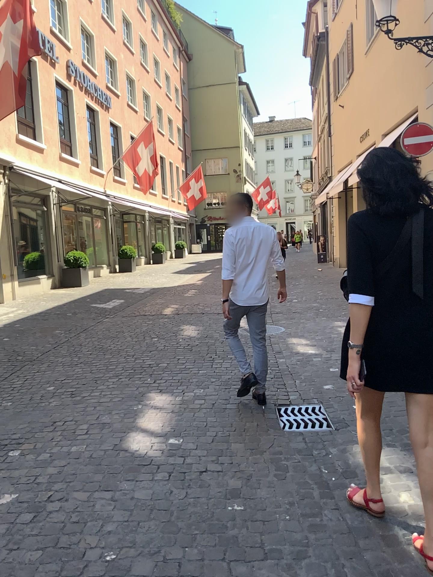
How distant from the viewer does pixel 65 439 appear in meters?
3.37

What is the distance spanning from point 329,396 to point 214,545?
2.28m

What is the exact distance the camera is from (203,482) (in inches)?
106

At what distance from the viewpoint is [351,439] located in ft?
10.9

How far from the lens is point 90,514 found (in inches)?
94.8

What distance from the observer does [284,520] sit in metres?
2.31

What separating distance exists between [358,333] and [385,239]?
1.29ft

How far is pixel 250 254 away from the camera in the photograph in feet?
12.5

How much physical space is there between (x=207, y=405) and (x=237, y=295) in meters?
0.96

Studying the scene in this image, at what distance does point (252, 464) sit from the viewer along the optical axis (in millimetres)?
2912

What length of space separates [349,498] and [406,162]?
5.55ft

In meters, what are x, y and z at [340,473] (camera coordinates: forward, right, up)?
(2.79, 0.71, -1.08)

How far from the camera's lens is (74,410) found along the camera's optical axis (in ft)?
13.0

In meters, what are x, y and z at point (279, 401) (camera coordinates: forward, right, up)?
(4.09, 0.53, -0.97)

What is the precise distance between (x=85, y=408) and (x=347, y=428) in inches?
82.9

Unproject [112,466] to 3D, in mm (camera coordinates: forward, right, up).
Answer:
(2906, -632, -1086)

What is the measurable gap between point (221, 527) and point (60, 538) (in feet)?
2.44

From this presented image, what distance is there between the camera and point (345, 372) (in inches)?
83.3
